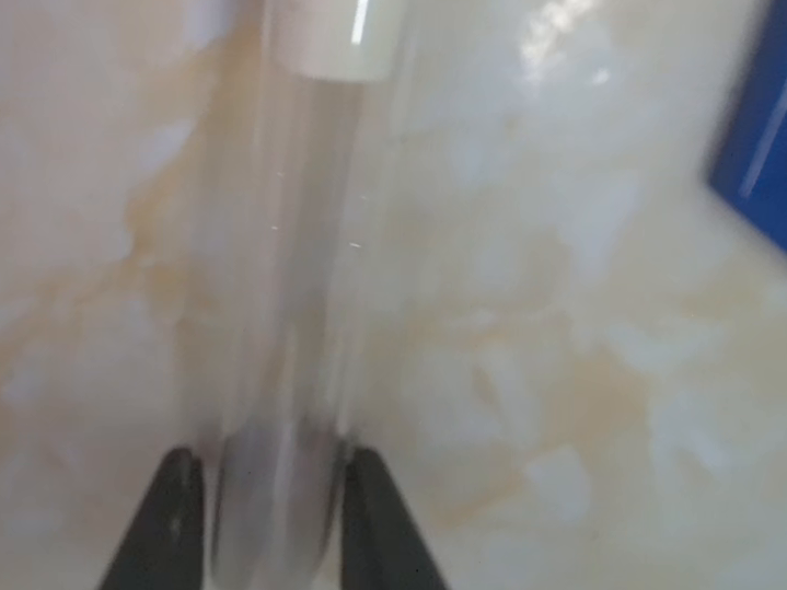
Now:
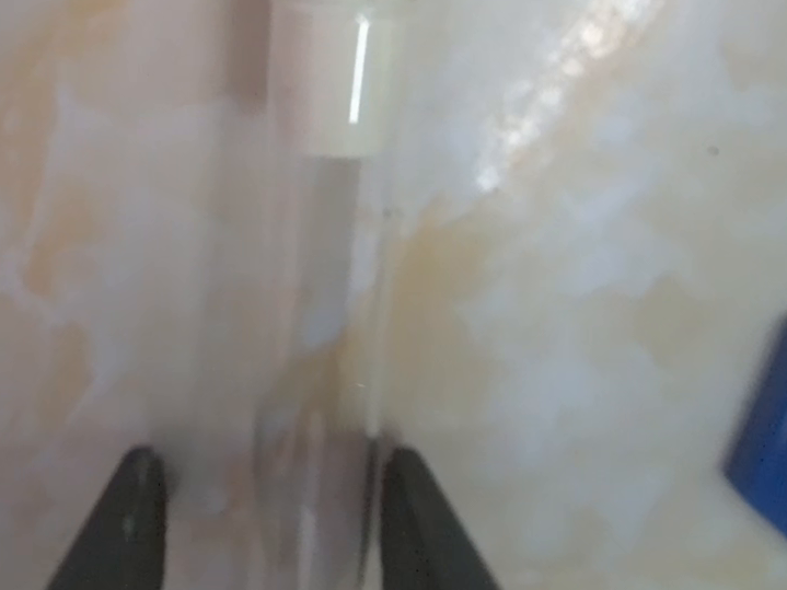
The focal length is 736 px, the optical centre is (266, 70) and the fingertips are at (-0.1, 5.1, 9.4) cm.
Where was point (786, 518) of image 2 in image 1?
[784, 229]
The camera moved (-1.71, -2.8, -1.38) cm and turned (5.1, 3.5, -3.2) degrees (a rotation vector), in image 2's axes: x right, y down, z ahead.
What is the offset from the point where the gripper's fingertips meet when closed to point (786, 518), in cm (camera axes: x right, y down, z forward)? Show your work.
Same point in image 1: (784, 229)
Lens distortion: small, but non-square pixels can throw off triangulation
Depth by eye ≈ 9.3 cm
Right of the camera ≈ 6.7 cm
Down from the camera ≈ 5.3 cm
Offset = (right, down, depth) − fingertips = (6.7, 5.3, 9.3) − (-0.1, 5.1, 9.4) = (6.8, 0.2, -0.1) cm
Is that point where the fingertips would close? no
